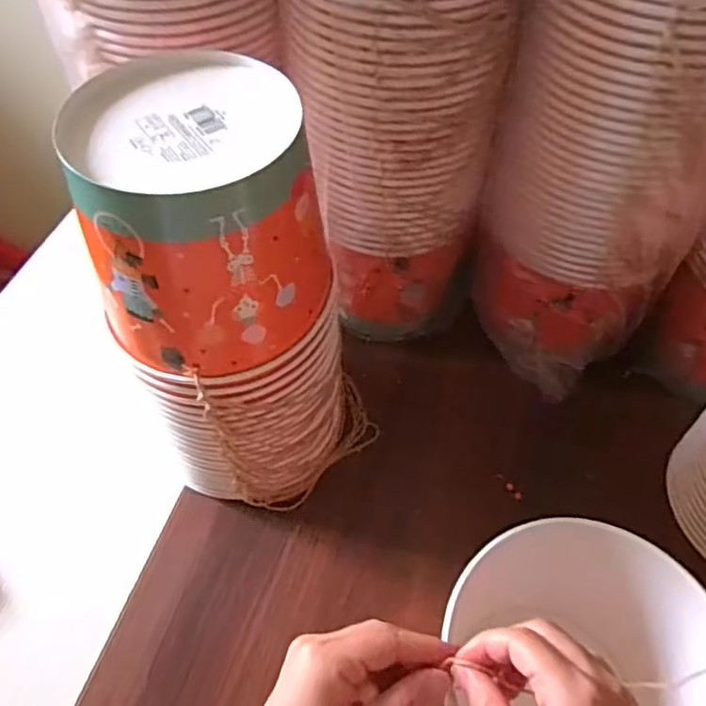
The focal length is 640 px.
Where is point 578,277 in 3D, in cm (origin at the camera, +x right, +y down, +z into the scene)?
(18.2, -6.1, 52.1)

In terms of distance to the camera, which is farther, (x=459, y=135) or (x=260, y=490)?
(x=260, y=490)

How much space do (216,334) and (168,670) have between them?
263 millimetres

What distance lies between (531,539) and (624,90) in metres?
0.281

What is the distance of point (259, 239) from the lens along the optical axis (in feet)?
1.147

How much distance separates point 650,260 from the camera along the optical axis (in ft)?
1.588

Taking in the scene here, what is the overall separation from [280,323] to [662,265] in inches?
11.98

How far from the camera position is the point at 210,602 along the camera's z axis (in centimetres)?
50.0

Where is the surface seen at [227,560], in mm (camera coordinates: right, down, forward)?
(-101, 167, 519)

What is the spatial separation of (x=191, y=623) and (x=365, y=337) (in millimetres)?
294

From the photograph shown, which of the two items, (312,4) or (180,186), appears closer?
(180,186)

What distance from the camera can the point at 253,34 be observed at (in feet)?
1.546

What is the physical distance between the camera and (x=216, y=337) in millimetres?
383

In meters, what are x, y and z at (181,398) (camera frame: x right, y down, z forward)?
(-0.112, 0.030, 0.418)

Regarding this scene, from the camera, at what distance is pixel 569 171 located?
463 mm

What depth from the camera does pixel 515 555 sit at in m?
0.393

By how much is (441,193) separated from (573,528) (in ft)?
0.872

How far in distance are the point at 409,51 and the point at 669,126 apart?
0.167 meters

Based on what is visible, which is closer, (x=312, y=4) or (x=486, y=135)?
(x=312, y=4)

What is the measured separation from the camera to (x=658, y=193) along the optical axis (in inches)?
16.78

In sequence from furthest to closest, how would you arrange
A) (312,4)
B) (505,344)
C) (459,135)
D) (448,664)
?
(505,344), (459,135), (312,4), (448,664)

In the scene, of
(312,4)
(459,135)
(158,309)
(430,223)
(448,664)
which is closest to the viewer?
(448,664)

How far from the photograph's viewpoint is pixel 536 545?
392 mm
